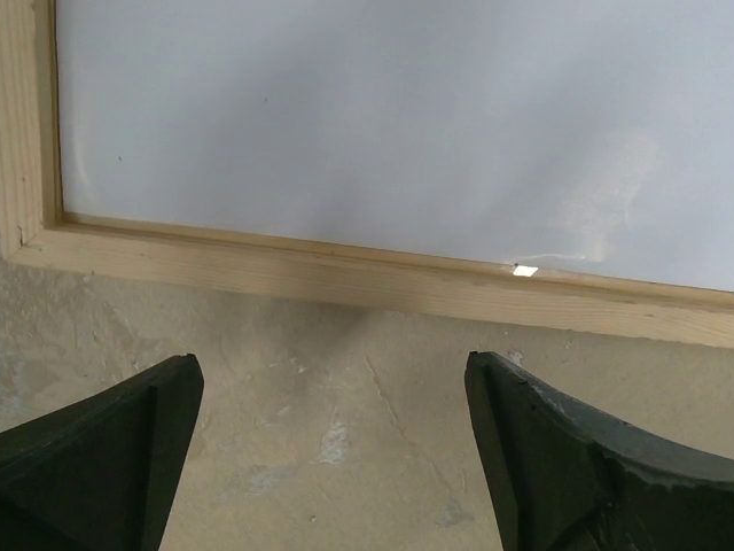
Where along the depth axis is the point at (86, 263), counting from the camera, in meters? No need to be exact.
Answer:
Maybe 0.18 meters.
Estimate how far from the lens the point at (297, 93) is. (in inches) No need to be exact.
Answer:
The point at (297, 93) sits about 7 inches away.
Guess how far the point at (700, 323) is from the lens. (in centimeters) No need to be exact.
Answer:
The camera is 21 centimeters from the point at (700, 323).
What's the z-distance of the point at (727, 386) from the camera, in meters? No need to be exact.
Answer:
Roughly 0.22 meters from the viewpoint.
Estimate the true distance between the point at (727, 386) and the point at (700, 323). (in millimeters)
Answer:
About 41 millimeters, straight-line.
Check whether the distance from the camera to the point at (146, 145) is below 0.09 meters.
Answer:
No.
